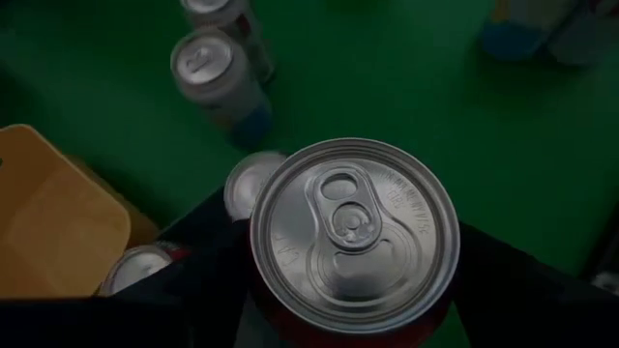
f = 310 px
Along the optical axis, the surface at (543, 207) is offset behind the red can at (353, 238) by 22 centimeters.
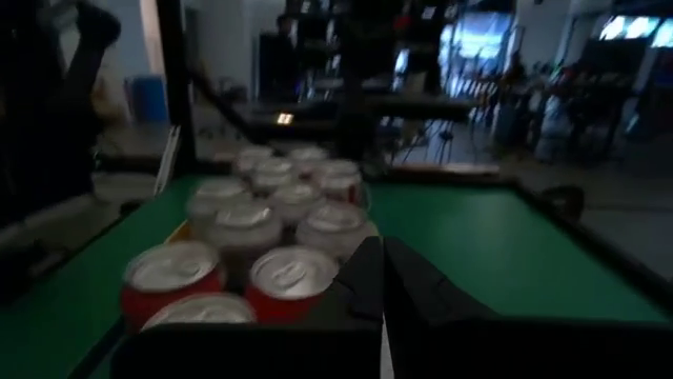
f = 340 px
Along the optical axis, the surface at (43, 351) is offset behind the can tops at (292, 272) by 9 centimeters.
